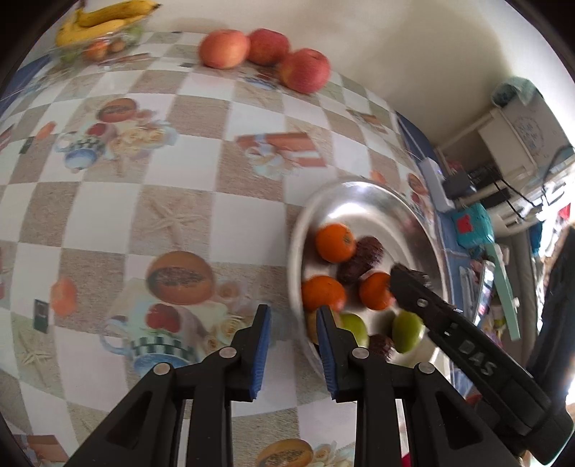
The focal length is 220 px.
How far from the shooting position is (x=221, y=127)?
0.619 ft

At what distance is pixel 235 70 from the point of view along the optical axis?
0.754 ft

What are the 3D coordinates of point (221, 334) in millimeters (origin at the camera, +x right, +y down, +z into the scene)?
(-50, 59, 145)

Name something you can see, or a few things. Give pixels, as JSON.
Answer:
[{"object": "small brown fruit", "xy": [312, 320]}]

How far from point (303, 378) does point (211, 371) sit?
126 mm

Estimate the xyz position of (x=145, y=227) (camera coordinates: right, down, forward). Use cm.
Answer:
(-10.9, -1.9, 14.0)

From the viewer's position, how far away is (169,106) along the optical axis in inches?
6.59

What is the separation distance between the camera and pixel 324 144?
24.2cm

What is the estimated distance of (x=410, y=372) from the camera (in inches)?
2.63

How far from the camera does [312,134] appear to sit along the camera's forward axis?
23.6cm

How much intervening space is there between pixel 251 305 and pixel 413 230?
0.725ft

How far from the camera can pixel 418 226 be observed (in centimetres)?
25.1

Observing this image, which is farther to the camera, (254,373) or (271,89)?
(271,89)

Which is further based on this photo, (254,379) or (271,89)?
(271,89)

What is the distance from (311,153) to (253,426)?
270 millimetres

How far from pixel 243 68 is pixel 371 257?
32.1 cm

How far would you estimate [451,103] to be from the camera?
0.370 m

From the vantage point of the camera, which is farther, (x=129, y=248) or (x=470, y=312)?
(x=470, y=312)
